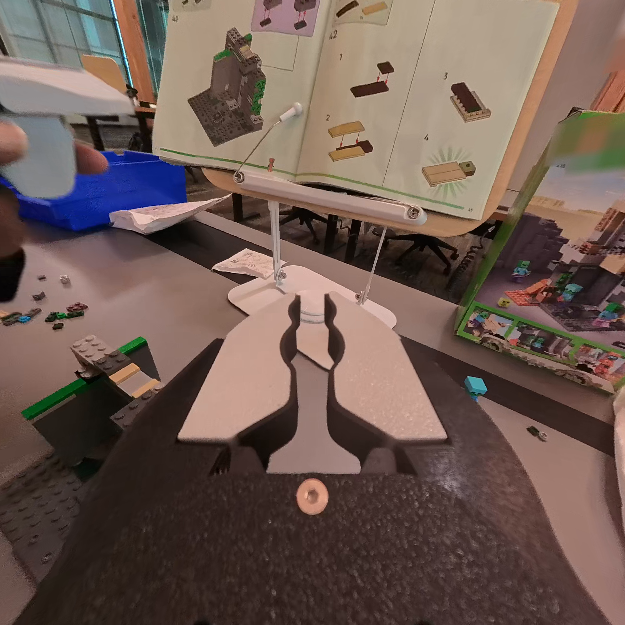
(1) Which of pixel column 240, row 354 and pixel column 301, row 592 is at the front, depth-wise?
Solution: Pixel column 301, row 592.
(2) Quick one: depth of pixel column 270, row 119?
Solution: 27.7 cm.
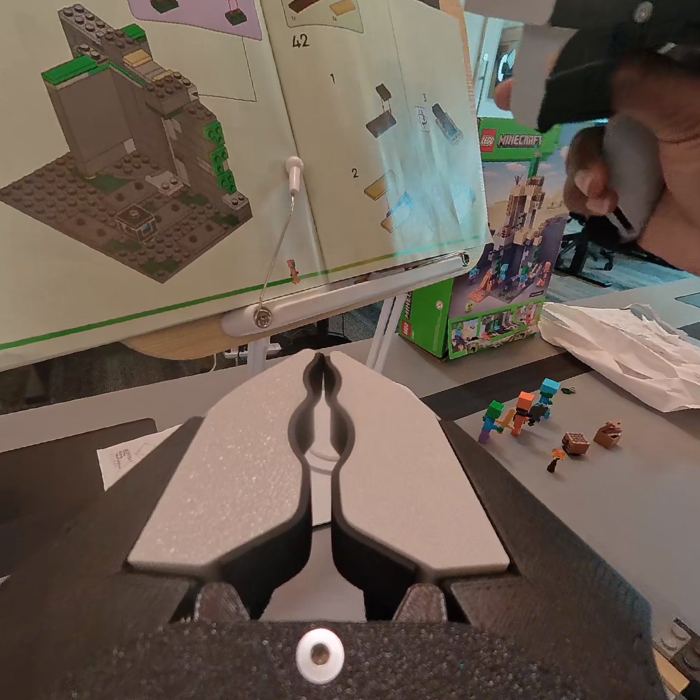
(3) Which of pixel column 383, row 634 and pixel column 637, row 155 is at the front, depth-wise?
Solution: Pixel column 383, row 634.
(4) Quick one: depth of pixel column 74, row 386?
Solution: 154.7 cm.
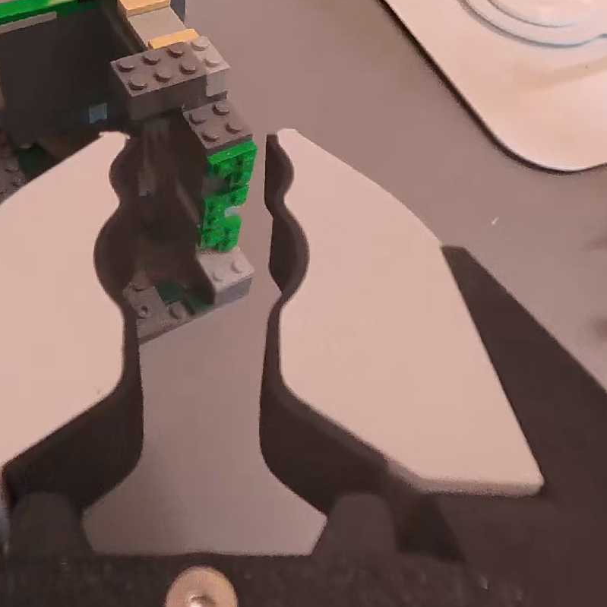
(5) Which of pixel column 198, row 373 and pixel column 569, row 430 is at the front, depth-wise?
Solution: Pixel column 569, row 430.
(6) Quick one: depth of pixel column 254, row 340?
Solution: 22.8 cm.
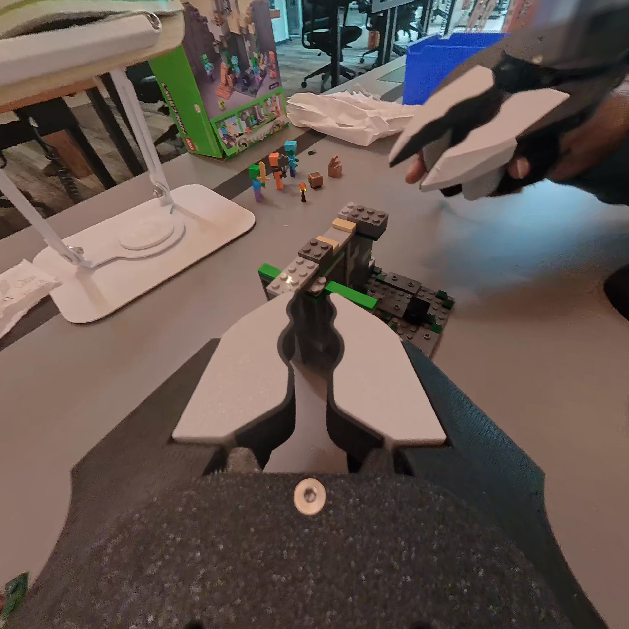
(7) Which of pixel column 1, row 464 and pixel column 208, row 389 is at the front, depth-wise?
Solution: Pixel column 208, row 389.
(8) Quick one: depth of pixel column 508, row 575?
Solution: 4.1 cm.
